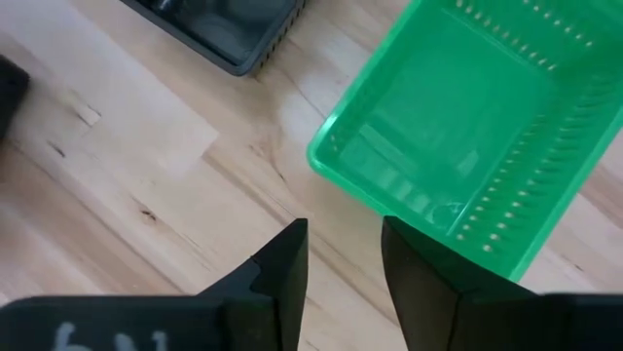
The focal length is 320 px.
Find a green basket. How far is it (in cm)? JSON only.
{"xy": [465, 135], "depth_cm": 22.1}
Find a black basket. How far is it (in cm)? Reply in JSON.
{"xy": [232, 29], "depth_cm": 22.9}
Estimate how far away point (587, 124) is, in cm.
17.0
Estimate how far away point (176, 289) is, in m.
0.216
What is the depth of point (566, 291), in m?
0.211
